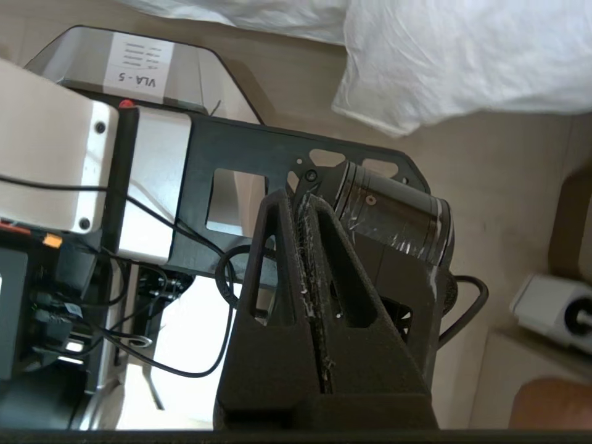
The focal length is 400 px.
(1) So which is further, pixel 25,176 or the duvet at pixel 457,56?
Solution: Measured from the camera, the farther of pixel 25,176 and the duvet at pixel 457,56 is the duvet at pixel 457,56.
(2) So which is further, pixel 357,177 or pixel 73,137?
Solution: Measured from the camera, the farther of pixel 357,177 and pixel 73,137 is pixel 73,137.
(3) So which is further, pixel 115,266 or pixel 546,183?
Solution: Measured from the camera, the farther of pixel 115,266 and pixel 546,183 is pixel 546,183.
(4) So which is further, pixel 230,44 or pixel 88,258?
Solution: Measured from the camera, the farther of pixel 230,44 and pixel 88,258 is pixel 230,44.
(5) How far does pixel 546,183 sit from the duvet at pixel 457,56? (Unit: cm)
Solution: The direct distance between the duvet at pixel 457,56 and pixel 546,183 works out to 55.0 cm.
(6) how far away is pixel 73,137 from pixel 230,44
(Unit: cm)
Solution: The 3D distance between pixel 230,44 and pixel 73,137 comes to 62.5 cm.
